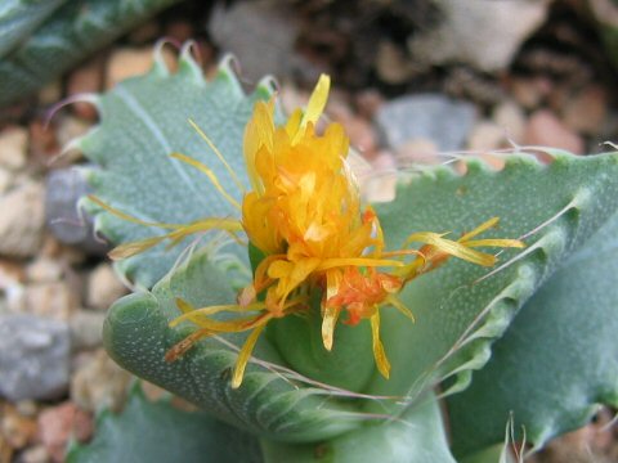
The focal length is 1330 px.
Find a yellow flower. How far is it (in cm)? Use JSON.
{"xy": [312, 234], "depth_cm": 11.6}
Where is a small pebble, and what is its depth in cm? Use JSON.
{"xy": [426, 121], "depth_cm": 18.8}
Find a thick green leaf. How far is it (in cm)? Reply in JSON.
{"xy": [218, 362], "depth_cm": 12.1}
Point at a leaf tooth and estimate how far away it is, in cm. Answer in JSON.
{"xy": [231, 73], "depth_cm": 15.5}
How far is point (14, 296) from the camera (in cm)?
17.7
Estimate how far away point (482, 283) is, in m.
0.130
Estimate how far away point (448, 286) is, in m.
0.133
